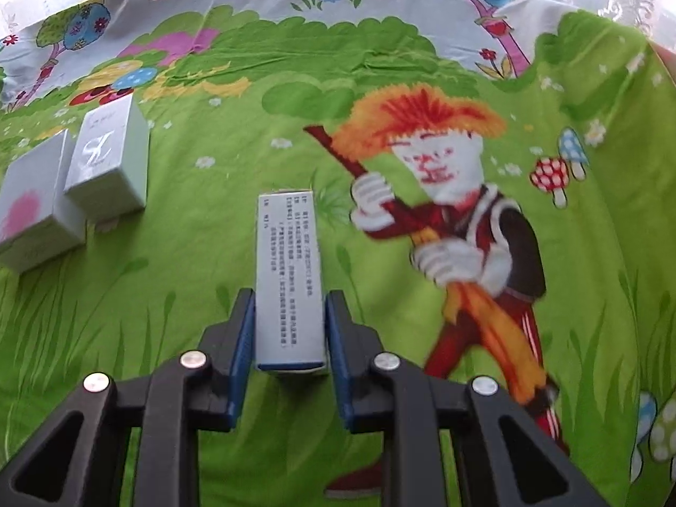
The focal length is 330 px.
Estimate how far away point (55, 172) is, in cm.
16.6
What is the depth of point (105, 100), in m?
0.275
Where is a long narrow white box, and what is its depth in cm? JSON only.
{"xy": [288, 270], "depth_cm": 11.4}
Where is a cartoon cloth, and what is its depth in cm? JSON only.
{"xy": [202, 265], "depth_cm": 16.1}
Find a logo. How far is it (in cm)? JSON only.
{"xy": [95, 147], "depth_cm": 17.2}
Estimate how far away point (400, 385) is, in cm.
6.4
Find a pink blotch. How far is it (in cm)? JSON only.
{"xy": [31, 206], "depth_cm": 15.2}
